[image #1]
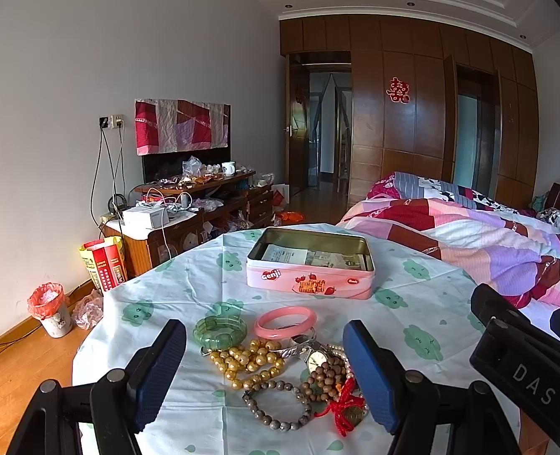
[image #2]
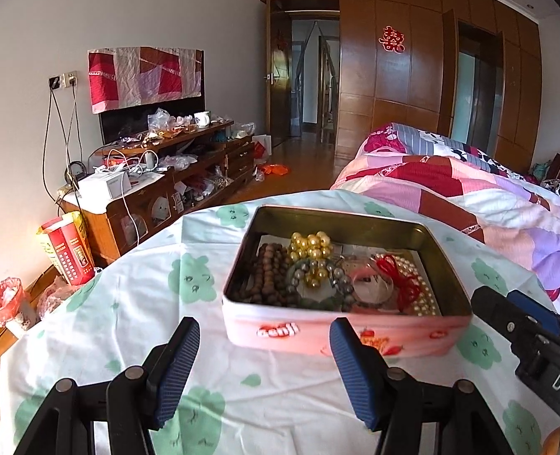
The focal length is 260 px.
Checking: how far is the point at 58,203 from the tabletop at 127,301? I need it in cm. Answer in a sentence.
The distance from the point at 58,203 to the tabletop at 127,301 is 127.7 centimetres.
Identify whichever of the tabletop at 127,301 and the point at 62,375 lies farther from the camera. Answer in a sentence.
In terms of distance to the camera, between the tabletop at 127,301 and the point at 62,375 the larger belongs to the tabletop at 127,301.
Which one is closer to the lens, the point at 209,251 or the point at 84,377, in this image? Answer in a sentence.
Of the point at 209,251 and the point at 84,377, the shallower in depth is the point at 84,377.
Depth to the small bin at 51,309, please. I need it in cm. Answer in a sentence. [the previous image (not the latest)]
The distance between the lens and the small bin at 51,309 is 81.0 centimetres.
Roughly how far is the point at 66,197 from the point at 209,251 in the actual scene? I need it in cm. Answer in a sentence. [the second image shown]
The Euclidean distance from the point at 66,197 to the point at 209,251 measures 120.6 centimetres.
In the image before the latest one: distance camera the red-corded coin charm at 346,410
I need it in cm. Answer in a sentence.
The camera is separated from the red-corded coin charm at 346,410 by 17.7 centimetres.
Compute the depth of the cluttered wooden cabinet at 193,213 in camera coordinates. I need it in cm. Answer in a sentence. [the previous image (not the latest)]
Seen from the camera, the cluttered wooden cabinet at 193,213 lies at a depth of 139.5 centimetres.
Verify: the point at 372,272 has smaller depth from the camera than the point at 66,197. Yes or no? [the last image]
yes
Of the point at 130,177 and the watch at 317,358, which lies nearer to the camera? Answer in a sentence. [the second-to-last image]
The nearer to the camera, of the point at 130,177 and the watch at 317,358, is the watch at 317,358.
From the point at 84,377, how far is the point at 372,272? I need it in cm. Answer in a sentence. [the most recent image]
The straight-line distance between the point at 84,377 and the point at 372,272 is 28.7 centimetres.
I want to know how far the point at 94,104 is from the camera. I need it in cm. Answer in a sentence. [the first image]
The distance from the camera to the point at 94,104 comes out to 111.9 centimetres.
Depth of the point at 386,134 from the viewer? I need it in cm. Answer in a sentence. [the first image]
The point at 386,134 appears at a camera distance of 290.3 centimetres.
